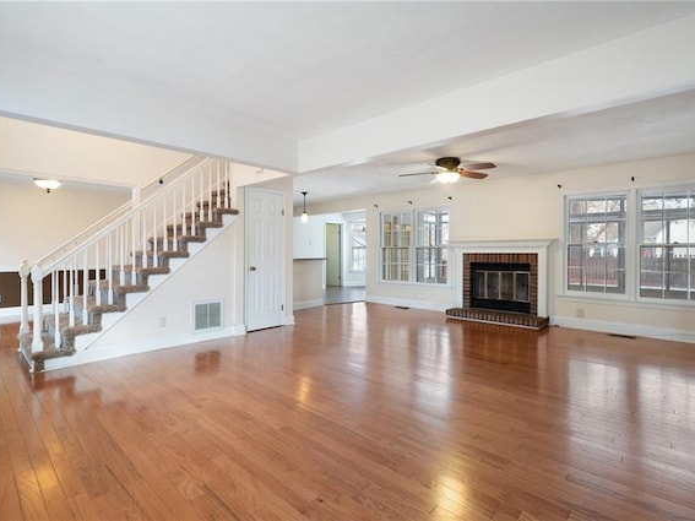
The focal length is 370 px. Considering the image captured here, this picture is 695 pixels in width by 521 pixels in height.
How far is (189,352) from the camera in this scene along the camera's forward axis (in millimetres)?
4541

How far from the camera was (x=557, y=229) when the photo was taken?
6321 millimetres

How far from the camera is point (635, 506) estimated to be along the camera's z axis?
1860mm

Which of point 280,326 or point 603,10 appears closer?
point 603,10

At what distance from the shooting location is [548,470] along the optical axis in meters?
2.16

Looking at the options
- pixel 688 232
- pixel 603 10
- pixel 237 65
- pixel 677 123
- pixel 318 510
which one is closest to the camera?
pixel 318 510

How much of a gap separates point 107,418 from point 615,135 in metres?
5.79

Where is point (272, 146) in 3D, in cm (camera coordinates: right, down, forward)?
(-89, -135, 440)

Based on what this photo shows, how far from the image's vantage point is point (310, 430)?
2598 mm

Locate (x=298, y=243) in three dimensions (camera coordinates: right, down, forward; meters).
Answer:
(-1.61, -0.56, 12.13)

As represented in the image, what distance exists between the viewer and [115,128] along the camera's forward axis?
10.4 ft

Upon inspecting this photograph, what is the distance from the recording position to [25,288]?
437 centimetres

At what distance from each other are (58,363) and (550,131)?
588 cm

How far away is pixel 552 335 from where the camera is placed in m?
5.56

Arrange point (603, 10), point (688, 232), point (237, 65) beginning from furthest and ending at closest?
point (688, 232) → point (237, 65) → point (603, 10)

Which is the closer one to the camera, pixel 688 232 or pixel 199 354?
pixel 199 354

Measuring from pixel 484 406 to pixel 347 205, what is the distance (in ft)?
23.0

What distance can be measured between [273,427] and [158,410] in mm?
995

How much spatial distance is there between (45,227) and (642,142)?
397 inches

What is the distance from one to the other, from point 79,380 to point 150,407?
1.15 m

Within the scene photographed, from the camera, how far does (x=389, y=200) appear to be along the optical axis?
8594 mm

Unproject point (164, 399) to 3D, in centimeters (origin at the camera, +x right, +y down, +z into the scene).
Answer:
(-154, 117, 312)

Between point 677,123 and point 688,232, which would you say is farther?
point 688,232
